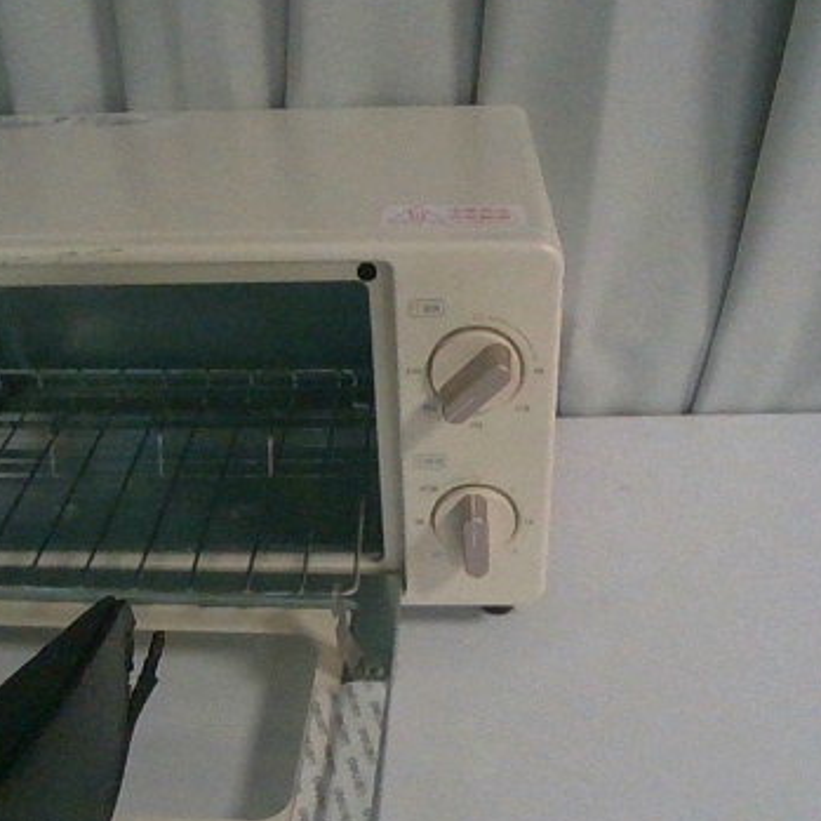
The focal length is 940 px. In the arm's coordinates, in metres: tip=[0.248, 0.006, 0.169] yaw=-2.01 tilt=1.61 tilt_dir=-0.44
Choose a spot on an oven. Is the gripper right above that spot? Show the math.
Oven: pixel (212, 370)
Going straight down, the gripper lands: below the image
Error right in the image ≈ -0.116 m
Error up in the image ≈ 0.384 m
Image right, in the arm's axes = (cos(yaw), sin(yaw)) = (cos(-2.01), sin(-2.01)) = (-0.425, -0.905)
Image up, in the arm's axes = (-sin(yaw), cos(yaw)) = (0.905, -0.425)
Move = error right × image right + error up × image up = -0.116 × (-0.425, -0.905) + 0.384 × (0.905, -0.425) = (0.397, -0.058) m
New position = tip + move = (0.248, 0.006) + (0.397, -0.058) = (0.645, -0.052) m
Distance to move = √(0.397² + (-0.058)²) = 0.401 m
Lined up (within 0.02 m)? 0.401 ≥ 0.02, so no
